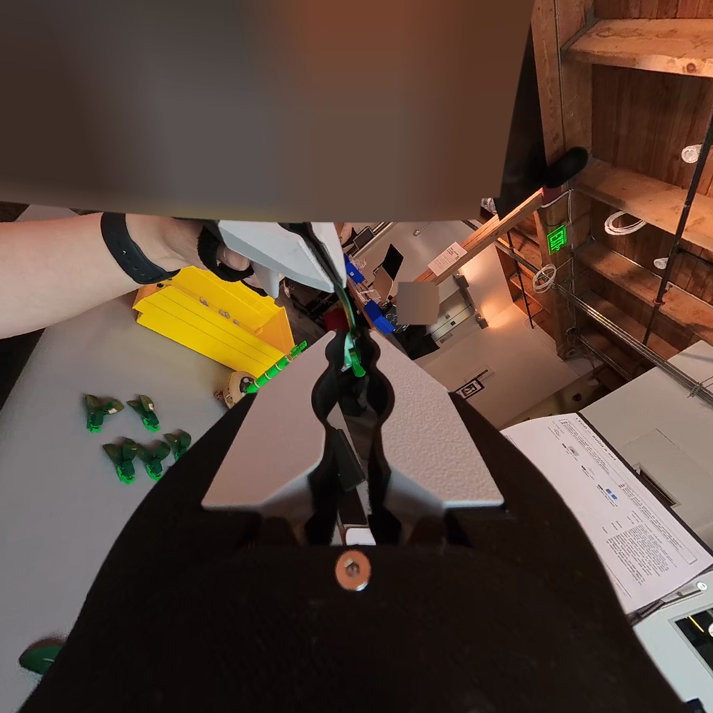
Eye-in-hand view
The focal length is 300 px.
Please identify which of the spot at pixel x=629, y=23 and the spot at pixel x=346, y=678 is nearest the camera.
The spot at pixel x=346, y=678.
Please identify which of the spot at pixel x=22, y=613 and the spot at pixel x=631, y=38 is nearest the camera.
The spot at pixel x=22, y=613.
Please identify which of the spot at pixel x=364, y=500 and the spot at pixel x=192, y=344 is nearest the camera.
The spot at pixel x=192, y=344.
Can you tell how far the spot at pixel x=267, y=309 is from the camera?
30.7 inches.
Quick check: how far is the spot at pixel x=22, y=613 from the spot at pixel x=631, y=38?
148.0 inches.
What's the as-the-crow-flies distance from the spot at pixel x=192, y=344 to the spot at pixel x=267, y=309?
9.9 inches.
